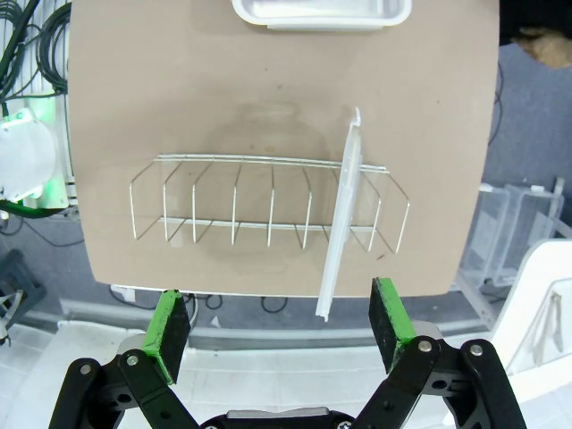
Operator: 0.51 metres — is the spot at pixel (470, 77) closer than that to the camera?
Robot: Yes
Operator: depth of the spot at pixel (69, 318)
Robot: The spot at pixel (69, 318) sits about 1.670 metres away.
